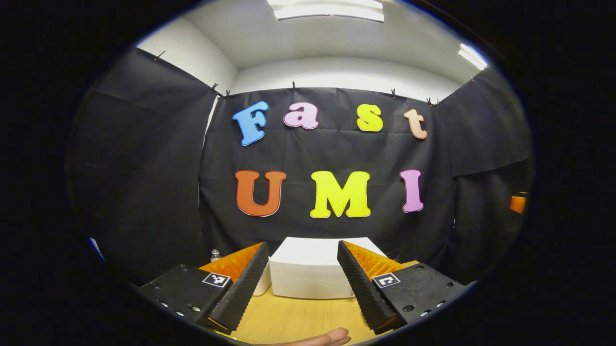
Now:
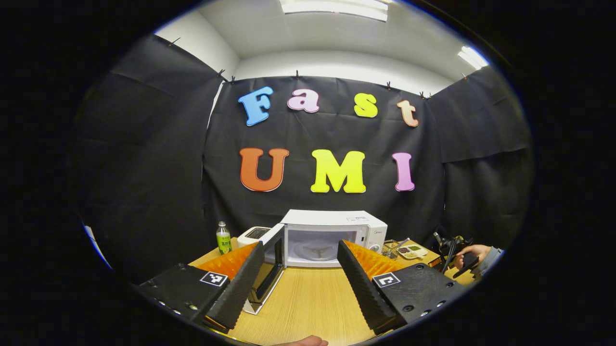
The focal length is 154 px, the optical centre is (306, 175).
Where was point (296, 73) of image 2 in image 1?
[293, 84]
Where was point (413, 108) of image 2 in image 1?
[421, 118]
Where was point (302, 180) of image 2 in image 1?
[301, 205]
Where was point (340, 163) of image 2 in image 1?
[342, 186]
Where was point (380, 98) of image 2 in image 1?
[385, 109]
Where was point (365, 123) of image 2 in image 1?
[370, 138]
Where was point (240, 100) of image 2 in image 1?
[235, 117]
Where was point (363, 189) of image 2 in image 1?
[367, 213]
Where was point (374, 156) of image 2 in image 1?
[380, 176]
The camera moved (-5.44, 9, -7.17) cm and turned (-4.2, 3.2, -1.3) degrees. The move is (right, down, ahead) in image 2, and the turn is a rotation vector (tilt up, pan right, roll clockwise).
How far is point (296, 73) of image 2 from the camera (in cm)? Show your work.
Match in image 1: (293, 84)
Lens distortion: too large to triangulate
Estimated depth ≈ 98.0 cm
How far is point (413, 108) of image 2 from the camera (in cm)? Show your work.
Match in image 1: (421, 118)
Lens distortion: too large to triangulate
Estimated depth ≈ 94.2 cm
